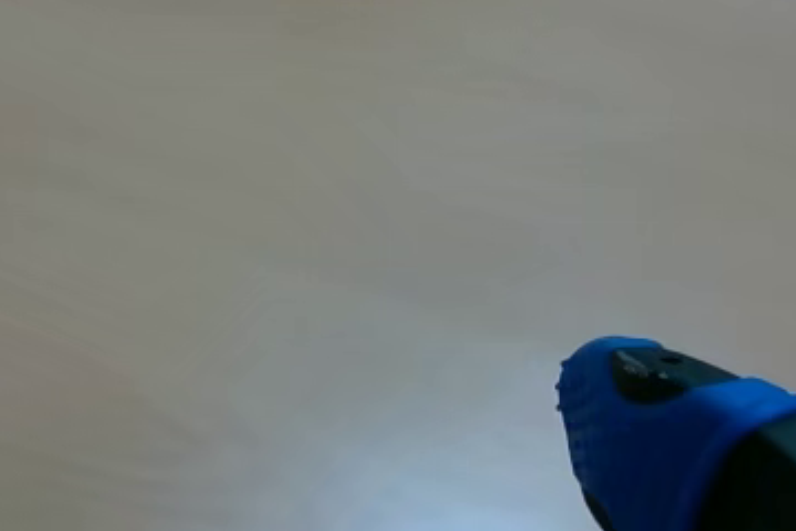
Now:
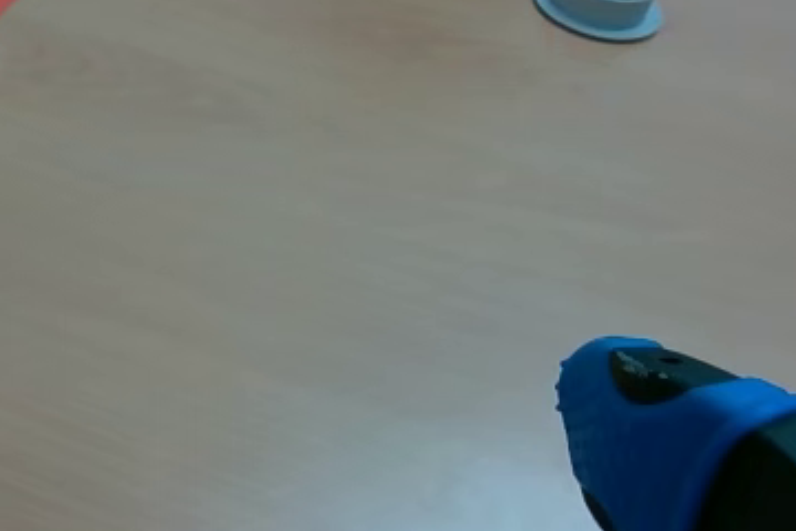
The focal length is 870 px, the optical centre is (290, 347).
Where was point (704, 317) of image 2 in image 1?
[656, 193]
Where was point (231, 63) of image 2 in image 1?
out of view
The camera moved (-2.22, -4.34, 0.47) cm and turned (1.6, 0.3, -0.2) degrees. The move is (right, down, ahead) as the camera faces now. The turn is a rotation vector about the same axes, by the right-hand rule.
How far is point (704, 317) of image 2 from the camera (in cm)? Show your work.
Match in image 1: (656, 193)
Lens distortion: small
With the camera's turn undone = (656, 193) rotated by (-1.6, -0.3, 0.2) degrees = (650, 220)
Shift in y = 220 - 317 = -97 px
Pixels from centre = 220 - 347 = -127 px
Depth = (focal length · move down - pixels from centre · move ahead) / shift = (870 · (-4.34) - (-127) · 0.47) / (-97) = (-3775.8 - (-59.69)) / (-97) = -3716.11 / (-97) = 38.3 cm
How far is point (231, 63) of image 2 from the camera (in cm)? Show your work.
Match in image 1: out of view, so can't triangulate
Depth ≈ 45.8 cm
